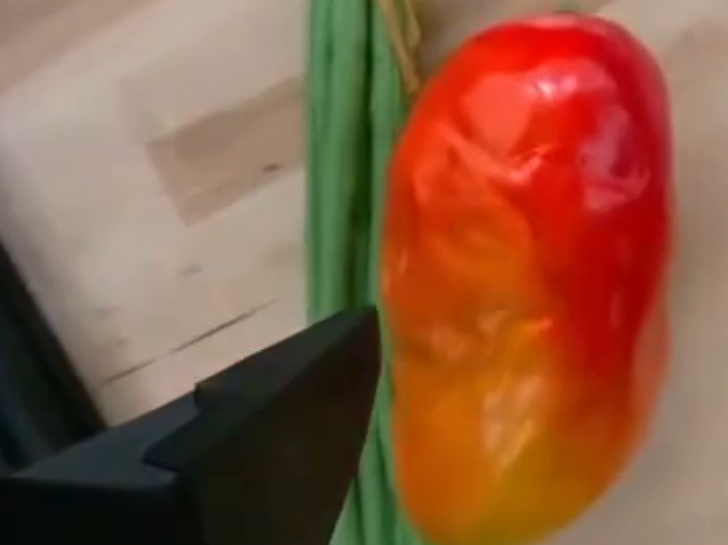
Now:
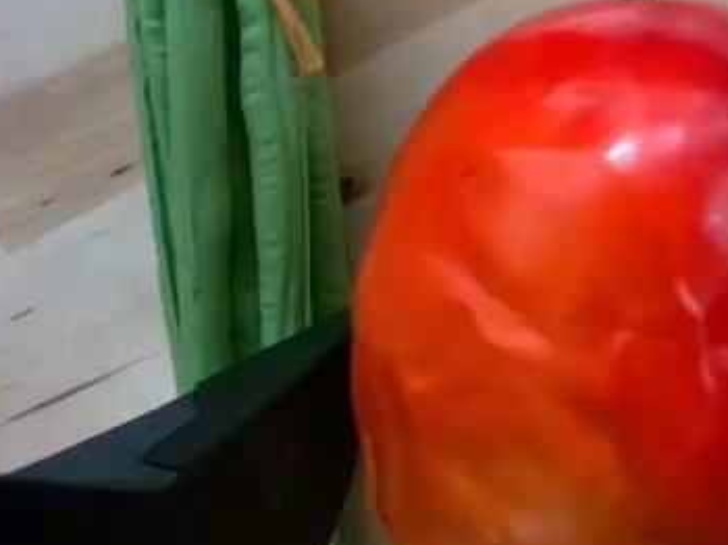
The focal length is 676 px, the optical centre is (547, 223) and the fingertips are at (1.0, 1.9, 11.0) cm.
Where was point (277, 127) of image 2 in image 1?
[391, 125]
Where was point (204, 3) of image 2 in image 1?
[355, 50]
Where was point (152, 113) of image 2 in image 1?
[315, 117]
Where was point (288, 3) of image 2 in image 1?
[402, 50]
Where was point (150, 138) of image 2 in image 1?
[312, 133]
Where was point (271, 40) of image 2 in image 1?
[391, 72]
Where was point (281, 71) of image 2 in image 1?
[396, 91]
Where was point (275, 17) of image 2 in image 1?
[395, 59]
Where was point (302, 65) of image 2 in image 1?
[407, 87]
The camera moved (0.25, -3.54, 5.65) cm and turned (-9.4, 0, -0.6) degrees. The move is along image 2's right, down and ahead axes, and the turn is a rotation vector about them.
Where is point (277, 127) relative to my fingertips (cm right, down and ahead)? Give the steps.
Match in image 1: (391, 125)
Lens distortion: small
Corrected for the turn = (391, 125) rotated by (9.4, 0, 0.6) degrees = (387, 6)
Parallax in y = 6 - 127 = -121 px
Pixels from centre = 6 - 223 = -217 px
Depth = (focal length * move down - pixels from centre * move ahead) / parallax = (676 * (-3.54) - (-217) * 5.65) / (-121) = (-2393.04 - (-1226.05)) / (-121) = -1166.99 / (-121) = 9.6 cm
Right of the camera = (x - centre x) * depth / focal length = (277 - 547) * 9.6 / 676 = -3.8 cm
Down from the camera = (y - centre y) * depth / focal length = (127 - 223) * 9.6 / 676 = -1.4 cm
Offset = (right, down, depth) - fingertips = (-3.8, -1.4, 9.6) - (1.0, 1.9, 11.0) = (-4.8, -3.3, -1.4) cm
Between the fingers? no
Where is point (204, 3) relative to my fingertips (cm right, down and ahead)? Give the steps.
Match in image 1: (355, 50)
Lens distortion: small
Corrected for the turn = (355, 50) rotated by (9.4, 0, 0.6) degrees = (346, -77)
Parallax in x = 346 - 204 = 142 px
Pixels from centre = 346 - 547 = -201 px
Depth = (focal length * move right - pixels from centre * move ahead) / parallax = (676 * 0.25 - (-201) * 5.65) / 142 = (169 - (-1135.65)) / 142 = 1304.65 / 142 = 9.2 cm
Right of the camera = (x - centre x) * depth / focal length = (204 - 547) * 9.2 / 676 = -4.7 cm
Down from the camera = (y - centre y) * depth / focal length = (3 - 223) * 9.2 / 676 = -3.0 cm
Offset = (right, down, depth) - fingertips = (-4.7, -3.0, 9.2) - (1.0, 1.9, 11.0) = (-5.7, -4.9, -1.8) cm
Between the fingers? no
